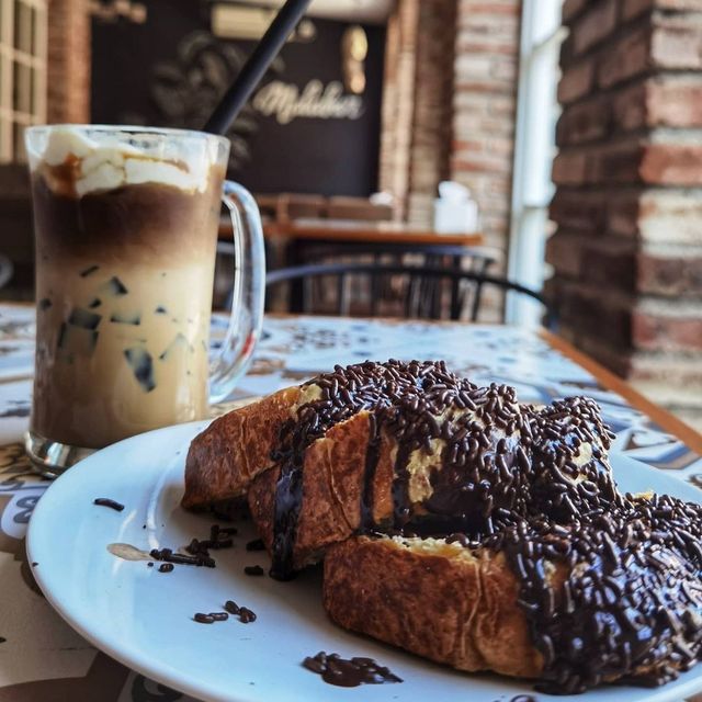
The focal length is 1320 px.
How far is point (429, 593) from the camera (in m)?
0.36
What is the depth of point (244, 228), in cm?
57.5
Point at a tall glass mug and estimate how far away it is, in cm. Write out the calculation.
Position in the image: (132, 283)
Opposite edges: (112, 441), (151, 128)
Size in the image = √((151 - 112)² + (441 - 128)²) = 315 px
Real size ≈ 12.1 cm
Distance = focal length · real size / size in the image = 1320 · 12.1 / 315 = 50.7 cm
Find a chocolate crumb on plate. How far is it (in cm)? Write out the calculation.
Position in the image: (349, 670)
Opposite edges: (302, 664), (402, 679)
Size in the image = √((402 - 302)² + (679 - 664)²) = 101 px
Real size ≈ 2.7 cm
Distance = focal length · real size / size in the image = 1320 · 2.7 / 101 = 35.3 cm
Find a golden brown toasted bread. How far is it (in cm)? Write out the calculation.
Position in the image: (406, 484)
Opposite edges: (251, 504), (603, 461)
Size in the image = √((603 - 251)² + (504 - 461)²) = 355 px
Real size ≈ 10.5 cm
Distance = focal length · real size / size in the image = 1320 · 10.5 / 355 = 39.0 cm
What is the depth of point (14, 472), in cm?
50.6
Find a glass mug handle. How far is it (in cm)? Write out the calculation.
Position in the image: (242, 294)
Opposite edges: (223, 399), (249, 193)
Size in the image = √((249 - 223)² + (399 - 193)²) = 208 px
Real size ≈ 9.1 cm
Distance = focal length · real size / size in the image = 1320 · 9.1 / 208 = 57.8 cm
